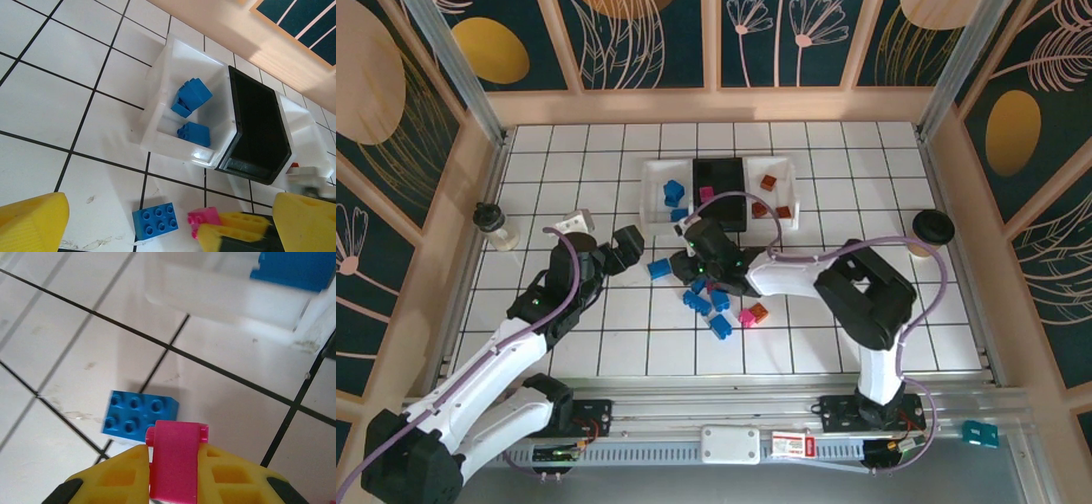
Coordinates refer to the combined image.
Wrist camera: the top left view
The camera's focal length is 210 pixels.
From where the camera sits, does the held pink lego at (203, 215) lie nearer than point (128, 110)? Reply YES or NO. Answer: YES
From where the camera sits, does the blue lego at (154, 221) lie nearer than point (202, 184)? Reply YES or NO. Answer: YES
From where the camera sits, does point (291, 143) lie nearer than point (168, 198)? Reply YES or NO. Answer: NO
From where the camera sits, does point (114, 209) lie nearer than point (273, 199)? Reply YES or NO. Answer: YES
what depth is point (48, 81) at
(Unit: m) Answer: About 0.272 m
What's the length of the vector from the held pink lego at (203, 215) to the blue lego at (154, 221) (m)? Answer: About 0.057 m
